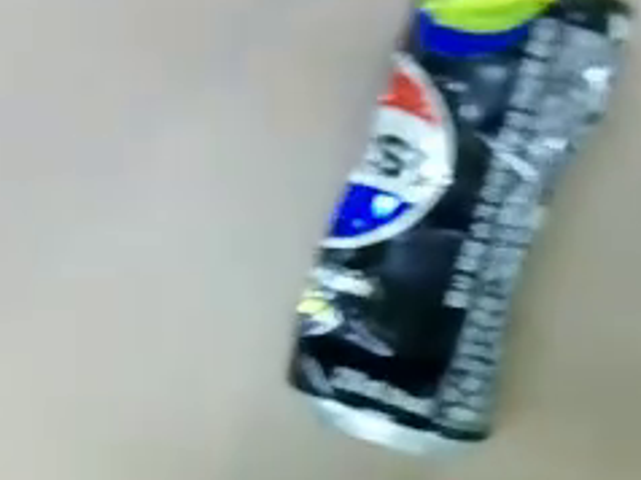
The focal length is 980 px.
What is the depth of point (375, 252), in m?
0.212
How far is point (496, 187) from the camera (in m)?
0.206
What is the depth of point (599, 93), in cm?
20.3
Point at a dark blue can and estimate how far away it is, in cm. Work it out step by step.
Pixel: (456, 198)
Opposite edges: (360, 162), (542, 228)
Apparent span = sqrt((542 - 360)**2 + (228 - 162)**2) = 194 px
Real span ~ 4.2 cm
Depth = focal length * real span / apparent span = 980 * 4.2 / 194 = 21.2 cm
